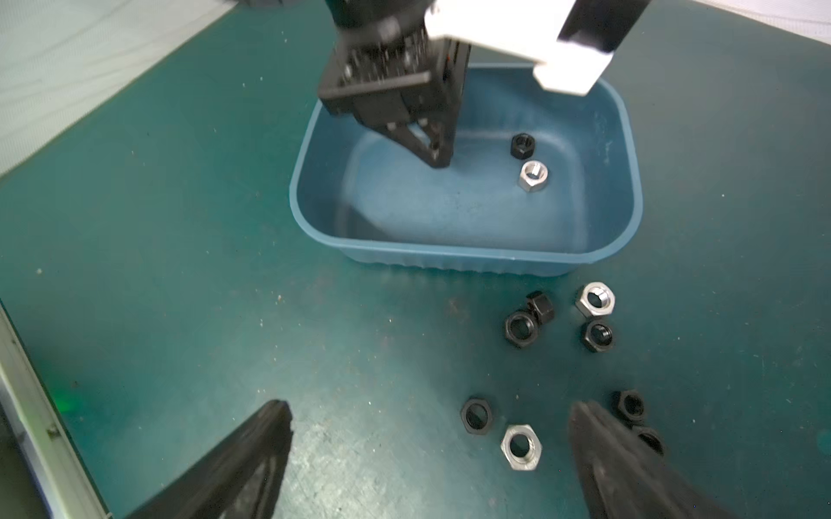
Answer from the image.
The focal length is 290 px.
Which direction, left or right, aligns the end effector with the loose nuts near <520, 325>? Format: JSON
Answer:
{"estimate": "right"}
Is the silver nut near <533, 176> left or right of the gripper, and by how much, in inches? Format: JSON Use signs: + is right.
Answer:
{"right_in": 4.1}
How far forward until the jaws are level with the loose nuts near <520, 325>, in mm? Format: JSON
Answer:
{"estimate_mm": 122}
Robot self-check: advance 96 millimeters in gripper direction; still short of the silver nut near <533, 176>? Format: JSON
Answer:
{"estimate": true}
